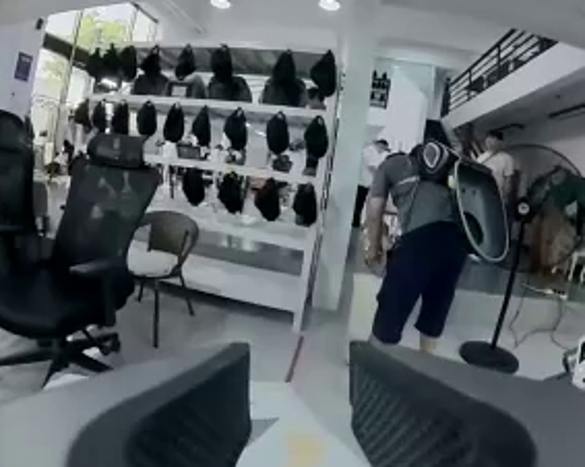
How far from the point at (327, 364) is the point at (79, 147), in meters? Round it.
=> 2.41m
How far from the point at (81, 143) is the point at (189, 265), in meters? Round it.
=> 1.32m
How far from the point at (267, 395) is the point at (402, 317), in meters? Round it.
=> 1.15m
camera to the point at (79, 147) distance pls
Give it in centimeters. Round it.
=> 215cm
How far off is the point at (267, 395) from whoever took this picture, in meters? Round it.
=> 0.51m
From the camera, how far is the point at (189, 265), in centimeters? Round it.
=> 246cm
